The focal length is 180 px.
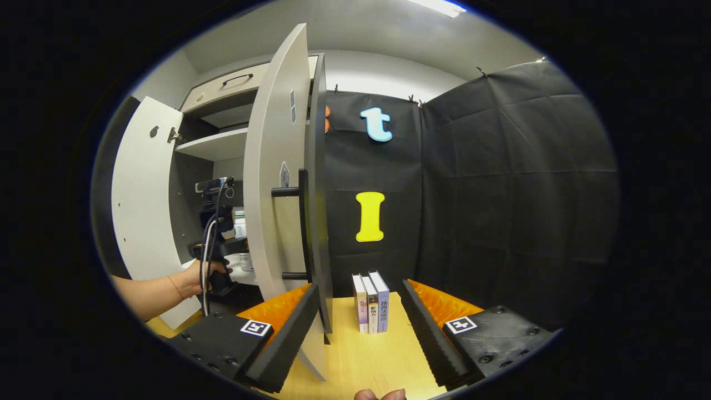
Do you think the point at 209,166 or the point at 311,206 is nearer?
the point at 311,206

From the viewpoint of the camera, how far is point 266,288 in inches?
5.12

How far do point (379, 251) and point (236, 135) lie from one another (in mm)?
990

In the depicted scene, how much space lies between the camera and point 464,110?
734mm

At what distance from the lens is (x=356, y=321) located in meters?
0.601

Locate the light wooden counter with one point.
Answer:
(360, 361)

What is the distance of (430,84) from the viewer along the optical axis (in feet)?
4.013

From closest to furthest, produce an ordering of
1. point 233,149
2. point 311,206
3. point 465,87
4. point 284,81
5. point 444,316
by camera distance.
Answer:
point 444,316 < point 284,81 < point 311,206 < point 233,149 < point 465,87

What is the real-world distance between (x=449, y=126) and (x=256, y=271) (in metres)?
1.144

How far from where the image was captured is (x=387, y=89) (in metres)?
1.112

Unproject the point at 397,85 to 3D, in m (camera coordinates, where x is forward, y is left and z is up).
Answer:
(1.136, -0.341, 1.112)

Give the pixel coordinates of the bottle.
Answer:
[240, 222]

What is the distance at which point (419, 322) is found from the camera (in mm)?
82

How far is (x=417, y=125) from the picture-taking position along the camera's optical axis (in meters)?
1.102

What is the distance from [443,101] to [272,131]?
1192 millimetres

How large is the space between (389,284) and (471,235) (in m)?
0.653

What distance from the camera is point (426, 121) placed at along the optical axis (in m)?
1.053

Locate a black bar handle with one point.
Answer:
(304, 222)

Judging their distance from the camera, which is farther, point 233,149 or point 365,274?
point 365,274

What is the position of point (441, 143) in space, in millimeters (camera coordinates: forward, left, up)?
(934, -521, 423)
